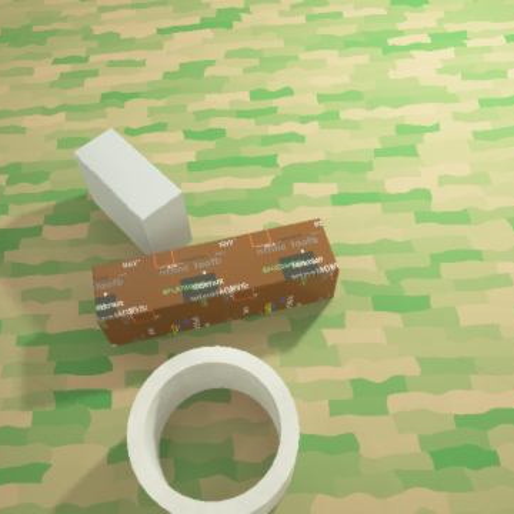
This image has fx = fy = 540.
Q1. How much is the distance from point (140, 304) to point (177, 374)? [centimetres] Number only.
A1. 6

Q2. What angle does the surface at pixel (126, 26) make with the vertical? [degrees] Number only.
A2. 90

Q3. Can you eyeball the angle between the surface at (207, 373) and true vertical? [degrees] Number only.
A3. 0

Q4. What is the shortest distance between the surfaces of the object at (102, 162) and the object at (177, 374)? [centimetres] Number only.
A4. 9

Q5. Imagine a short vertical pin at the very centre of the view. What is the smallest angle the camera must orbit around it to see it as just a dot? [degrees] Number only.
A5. 32

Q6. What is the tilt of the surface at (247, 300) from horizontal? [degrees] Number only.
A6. 90

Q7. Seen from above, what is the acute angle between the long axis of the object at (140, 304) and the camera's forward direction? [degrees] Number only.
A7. 78

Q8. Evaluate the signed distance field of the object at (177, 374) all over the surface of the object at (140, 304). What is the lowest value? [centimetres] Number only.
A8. 3

